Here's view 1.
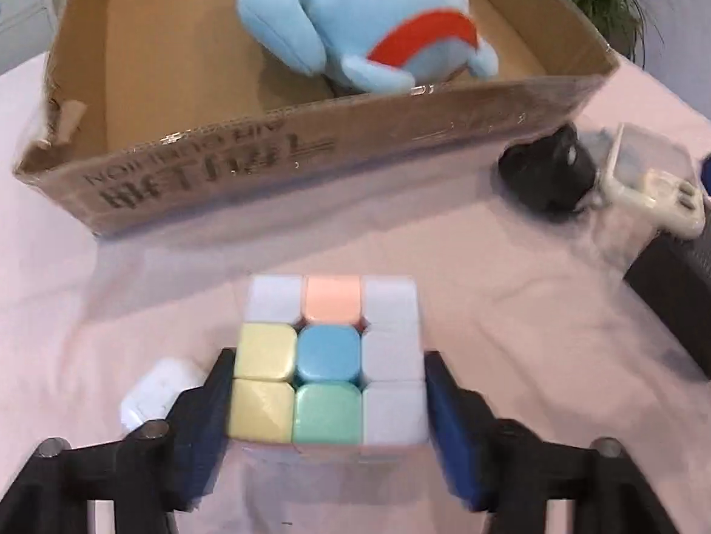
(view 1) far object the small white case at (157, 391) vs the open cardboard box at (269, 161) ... the open cardboard box
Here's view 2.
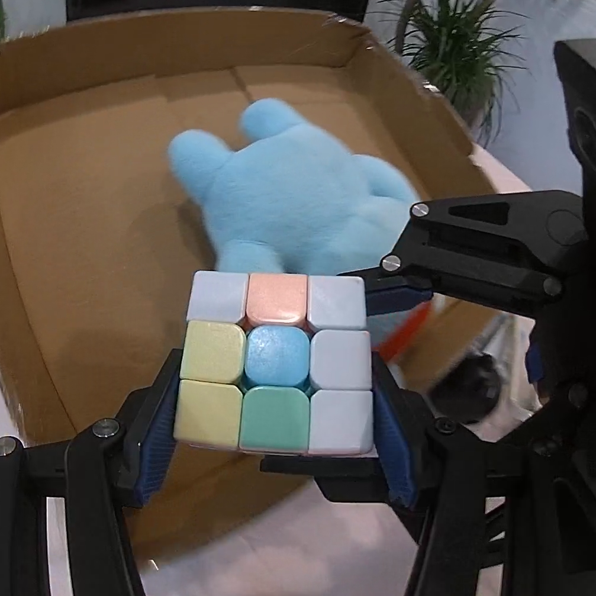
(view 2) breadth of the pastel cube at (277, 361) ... 0.7 inches
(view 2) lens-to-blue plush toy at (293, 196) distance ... 8.3 inches
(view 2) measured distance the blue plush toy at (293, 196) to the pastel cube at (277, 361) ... 4.9 inches
